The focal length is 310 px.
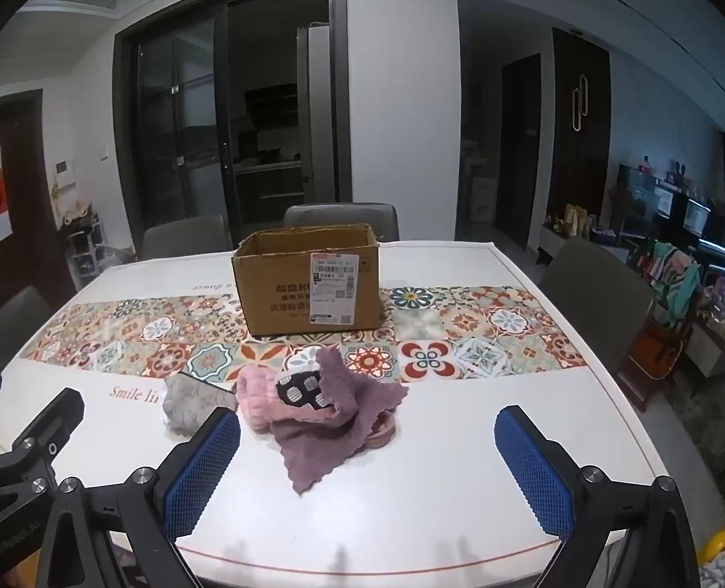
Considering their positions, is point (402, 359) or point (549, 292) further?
point (549, 292)

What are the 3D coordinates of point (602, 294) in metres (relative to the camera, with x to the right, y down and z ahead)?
(0.506, -0.010, 0.515)

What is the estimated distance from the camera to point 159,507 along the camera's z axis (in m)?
0.05

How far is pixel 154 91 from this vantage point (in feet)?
4.37

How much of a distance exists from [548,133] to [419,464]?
284.9cm

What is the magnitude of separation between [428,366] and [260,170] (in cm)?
348.6

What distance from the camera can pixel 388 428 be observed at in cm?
33.3

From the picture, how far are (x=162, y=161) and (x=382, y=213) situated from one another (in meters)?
1.64

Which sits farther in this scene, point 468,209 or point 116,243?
point 468,209

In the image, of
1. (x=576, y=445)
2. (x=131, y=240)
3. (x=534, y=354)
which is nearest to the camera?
(x=576, y=445)

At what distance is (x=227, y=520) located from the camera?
0.781 feet

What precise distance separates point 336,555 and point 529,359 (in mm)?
404

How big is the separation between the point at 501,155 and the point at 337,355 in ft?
12.33

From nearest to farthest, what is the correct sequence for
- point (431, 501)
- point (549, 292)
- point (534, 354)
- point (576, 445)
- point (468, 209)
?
point (431, 501), point (576, 445), point (534, 354), point (549, 292), point (468, 209)

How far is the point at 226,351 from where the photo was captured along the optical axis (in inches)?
19.27

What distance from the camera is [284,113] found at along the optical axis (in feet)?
10.34

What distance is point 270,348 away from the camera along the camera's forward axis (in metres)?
0.49

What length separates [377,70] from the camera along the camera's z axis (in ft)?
4.24

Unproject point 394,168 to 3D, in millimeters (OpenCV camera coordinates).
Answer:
(167, -671, 1556)

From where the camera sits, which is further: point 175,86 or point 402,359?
point 175,86

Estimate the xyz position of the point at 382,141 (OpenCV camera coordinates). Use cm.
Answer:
(10.3, -80.3, 148.6)

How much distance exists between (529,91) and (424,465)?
337.2cm

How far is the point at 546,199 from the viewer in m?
2.32
